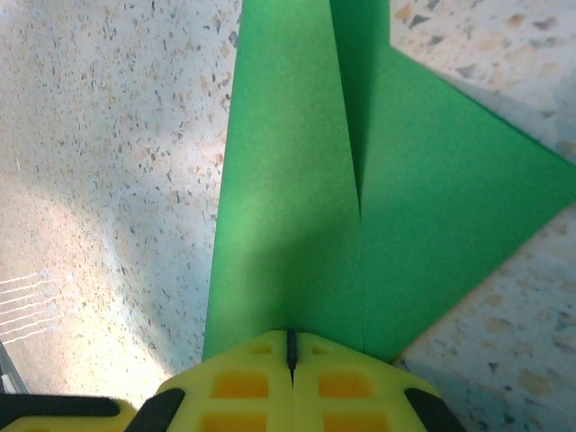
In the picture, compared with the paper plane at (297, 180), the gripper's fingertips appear lower.
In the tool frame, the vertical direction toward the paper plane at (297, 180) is up.
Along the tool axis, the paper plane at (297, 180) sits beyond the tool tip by 9 millimeters.
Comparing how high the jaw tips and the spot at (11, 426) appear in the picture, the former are higher.
